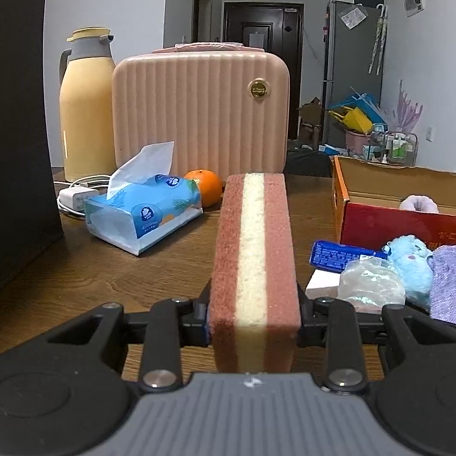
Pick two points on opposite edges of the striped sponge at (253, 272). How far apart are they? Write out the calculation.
Physical span ≈ 3.0 cm
Endpoints: (212, 272), (295, 272)
Span in pixels = 295 − 212 = 83 px
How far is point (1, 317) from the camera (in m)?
0.225
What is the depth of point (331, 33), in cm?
265.9
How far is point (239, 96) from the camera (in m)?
0.483
